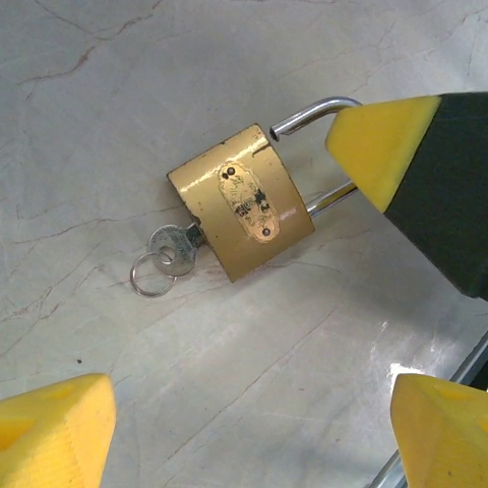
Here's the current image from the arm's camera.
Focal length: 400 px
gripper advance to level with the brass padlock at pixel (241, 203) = 2.7 in.
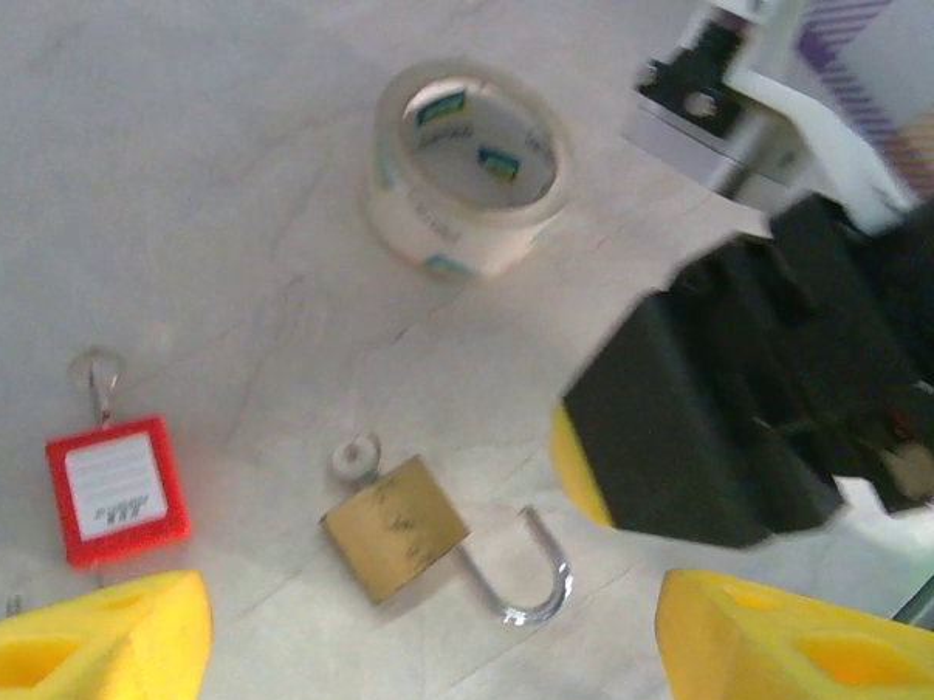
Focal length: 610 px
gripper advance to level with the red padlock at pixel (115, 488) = 4.0 in.
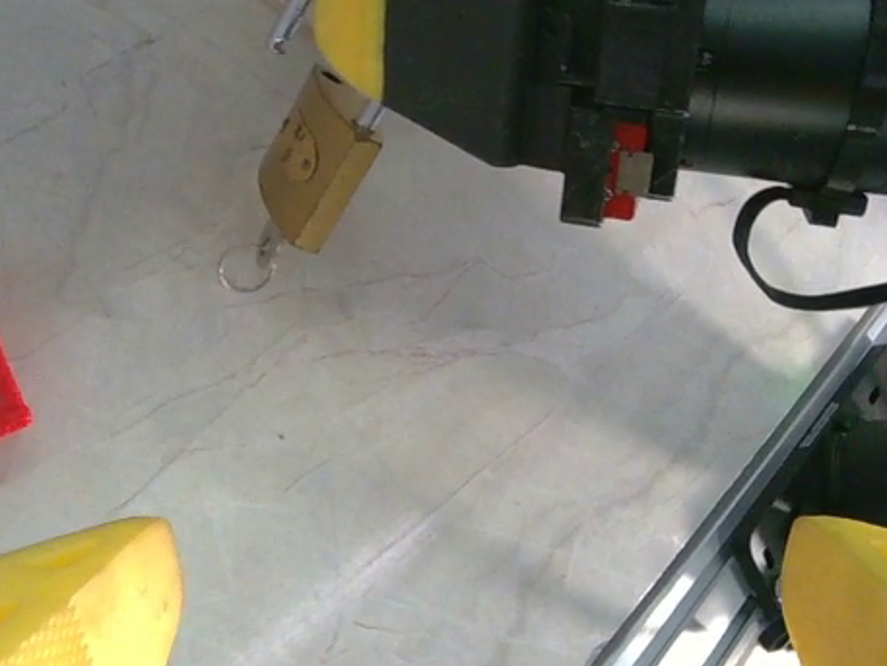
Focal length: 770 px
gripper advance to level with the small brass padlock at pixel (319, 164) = 5.4 in.
